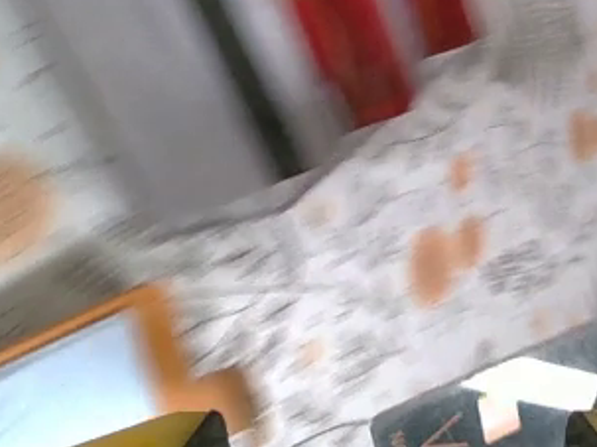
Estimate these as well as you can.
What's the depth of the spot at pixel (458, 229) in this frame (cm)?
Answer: It's 39.8 cm away.
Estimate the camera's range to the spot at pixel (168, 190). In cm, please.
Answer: I'd say 24.6 cm.
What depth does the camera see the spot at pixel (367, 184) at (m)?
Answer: I'd estimate 0.337 m.
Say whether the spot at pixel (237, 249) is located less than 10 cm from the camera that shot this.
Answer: No.
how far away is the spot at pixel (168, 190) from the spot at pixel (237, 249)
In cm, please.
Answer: ~4.2 cm
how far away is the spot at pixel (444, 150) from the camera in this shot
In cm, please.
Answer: Around 38.6 cm.
